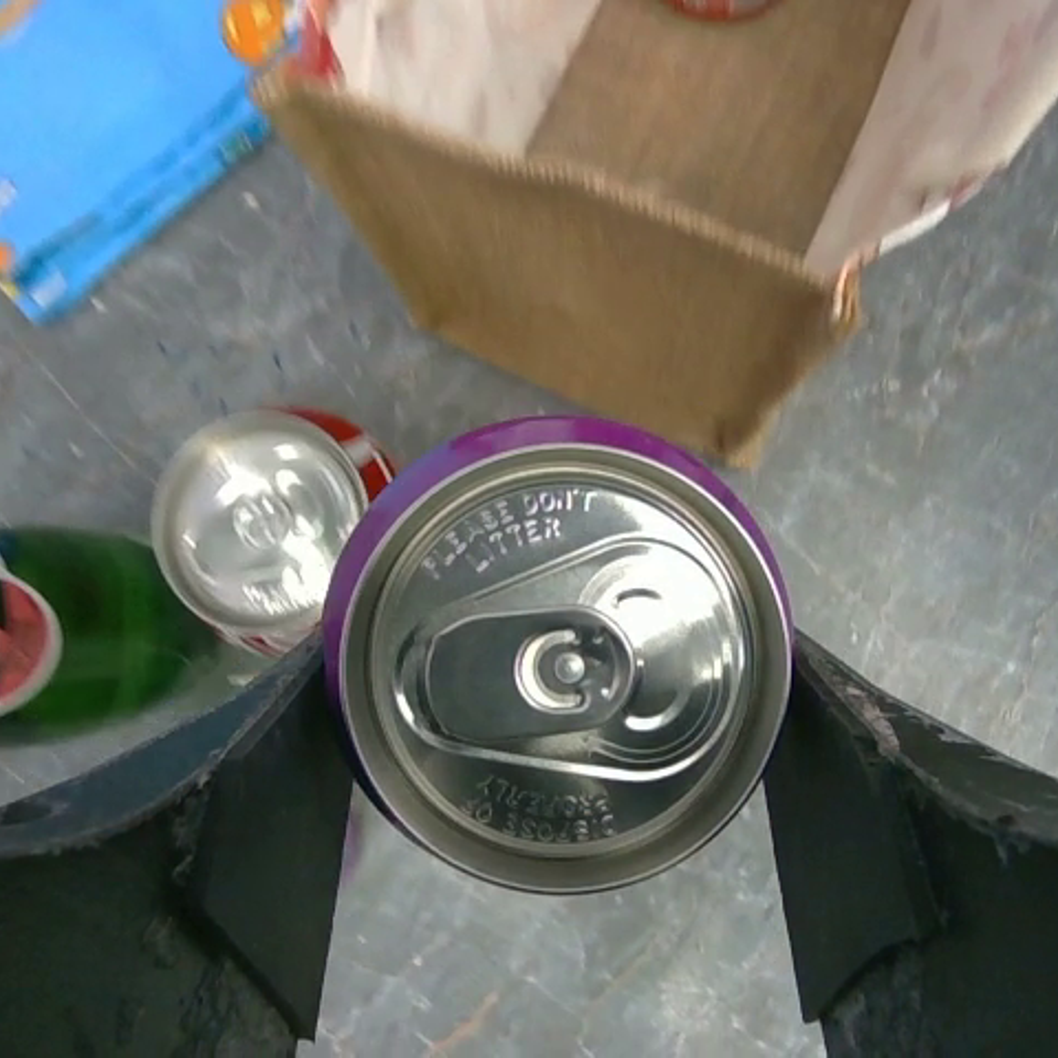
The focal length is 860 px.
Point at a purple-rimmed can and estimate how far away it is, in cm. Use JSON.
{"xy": [558, 627], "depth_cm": 9.9}
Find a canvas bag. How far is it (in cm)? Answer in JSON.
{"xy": [633, 199], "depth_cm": 17.4}
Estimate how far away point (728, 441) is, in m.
0.300
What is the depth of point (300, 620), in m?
0.209
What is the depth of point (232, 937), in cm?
8.4
